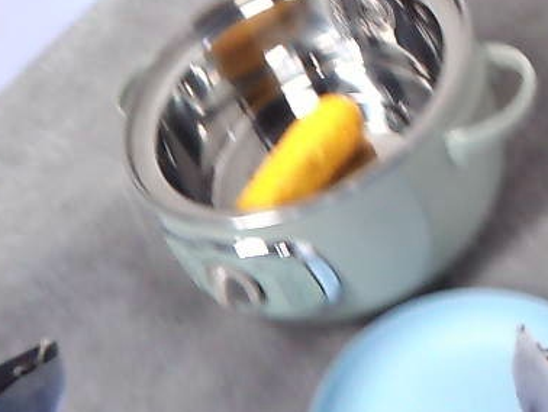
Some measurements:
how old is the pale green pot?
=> Can't tell the pot's age from a photo.
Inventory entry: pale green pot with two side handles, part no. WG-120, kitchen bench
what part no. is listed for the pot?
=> The pot's part no. is listed as WG-120.
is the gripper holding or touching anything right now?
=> No, the gripper doesn't appear to be holding or touching anything.
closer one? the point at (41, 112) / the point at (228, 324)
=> point at (228, 324)
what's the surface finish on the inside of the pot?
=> shiny, mirror-like metal
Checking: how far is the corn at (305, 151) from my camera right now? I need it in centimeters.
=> 44.8
